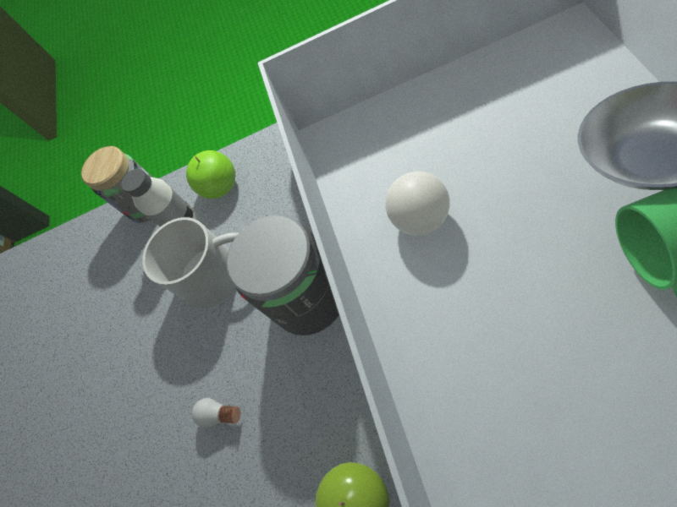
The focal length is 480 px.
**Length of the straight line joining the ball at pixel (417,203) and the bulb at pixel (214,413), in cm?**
29.1cm

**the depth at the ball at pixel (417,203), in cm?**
47.0cm

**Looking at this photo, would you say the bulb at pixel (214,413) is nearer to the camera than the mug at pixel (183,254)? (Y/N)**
Y

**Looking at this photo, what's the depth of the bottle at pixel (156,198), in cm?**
55.2cm

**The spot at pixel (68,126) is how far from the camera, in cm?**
191.9cm

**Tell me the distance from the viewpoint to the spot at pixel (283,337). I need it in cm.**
52.0cm

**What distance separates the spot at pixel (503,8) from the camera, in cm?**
57.2cm

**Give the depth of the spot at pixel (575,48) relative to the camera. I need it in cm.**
57.2cm

